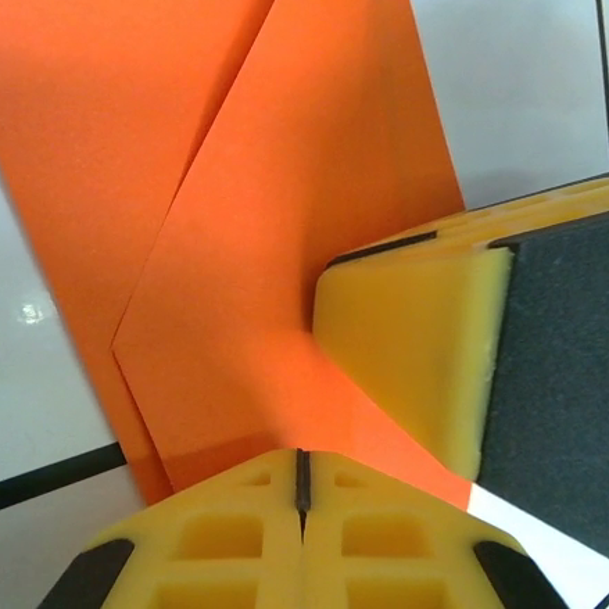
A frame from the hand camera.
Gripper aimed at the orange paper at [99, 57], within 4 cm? No.
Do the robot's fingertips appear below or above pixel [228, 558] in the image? Above.
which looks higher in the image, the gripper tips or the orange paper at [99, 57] The orange paper at [99, 57].
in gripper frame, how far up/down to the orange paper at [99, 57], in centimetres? up: 6.6
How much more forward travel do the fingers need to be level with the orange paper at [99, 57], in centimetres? 2.2
